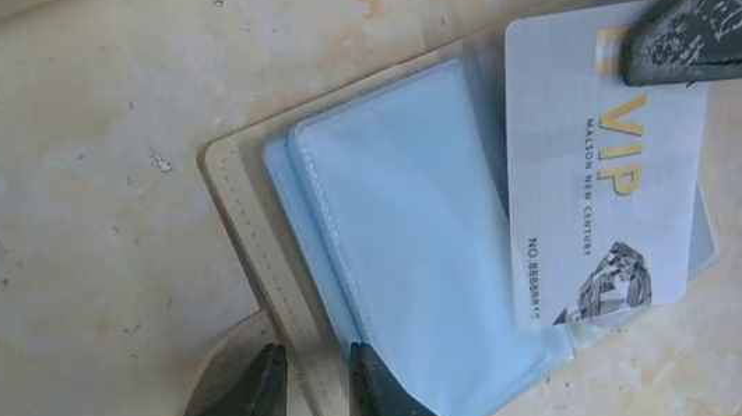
The longest side of the card at (604,137) is approximately 0.086 m.
